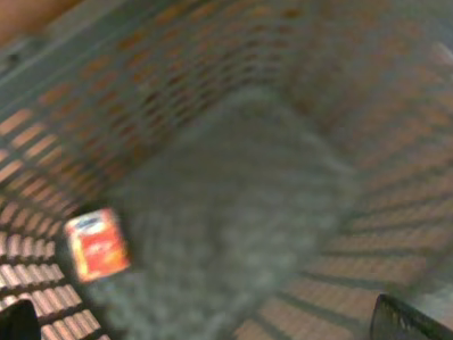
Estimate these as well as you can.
Sorting the image centre and the small orange carton at pixel <91, 230> by x descending, which comes first, the object or the centre?
the centre
Compared with panning right, does panning the camera left carry less or more chance of the basket at pixel <310, 127> blocking the middle of the view?
less
